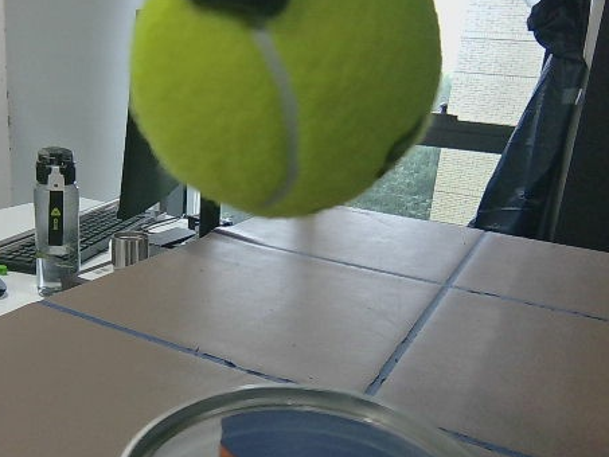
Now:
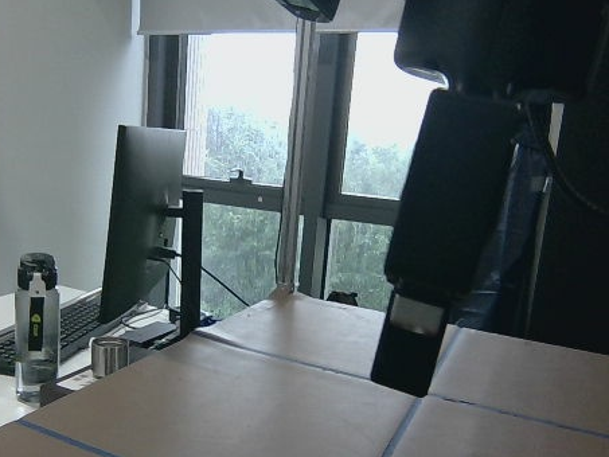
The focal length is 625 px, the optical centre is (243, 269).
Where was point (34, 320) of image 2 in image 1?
[53, 214]
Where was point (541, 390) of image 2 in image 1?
[567, 286]
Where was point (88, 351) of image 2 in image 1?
[108, 251]
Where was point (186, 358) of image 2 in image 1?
[206, 252]
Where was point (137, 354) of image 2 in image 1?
[157, 250]
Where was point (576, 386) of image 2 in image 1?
[603, 283]
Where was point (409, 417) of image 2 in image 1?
[433, 306]
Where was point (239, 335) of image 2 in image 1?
[260, 234]
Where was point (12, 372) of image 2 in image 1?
[33, 270]
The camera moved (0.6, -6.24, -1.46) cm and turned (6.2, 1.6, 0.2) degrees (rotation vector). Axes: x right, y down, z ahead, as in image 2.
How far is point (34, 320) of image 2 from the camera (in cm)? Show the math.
Match in image 1: (53, 214)
Lens distortion: small
Corrected for the turn = (53, 214) rotated by (-6.2, -1.6, -0.2) degrees = (34, 282)
Parallax in y = 282 - 320 = -38 px
Pixels from centre = 282 - 269 = 13 px
Depth = (focal length * move down - pixels from centre * move ahead) / parallax = (625 * (-6.24) - 13 * (-1.46)) / (-38) = (-3900 - (-18.98)) / (-38) = -3881.02 / (-38) = 102.1 cm
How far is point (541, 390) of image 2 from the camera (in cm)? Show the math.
Match in image 1: (567, 286)
Lens distortion: small
Corrected for the turn = (567, 286) rotated by (-6.2, -1.6, -0.2) degrees = (548, 352)
Parallax in y = 352 - 390 = -38 px
Pixels from centre = 352 - 269 = 83 px
Depth = (focal length * move down - pixels from centre * move ahead) / parallax = (625 * (-6.24) - 83 * (-1.46)) / (-38) = (-3900 - (-121.18)) / (-38) = -3778.82 / (-38) = 99.4 cm
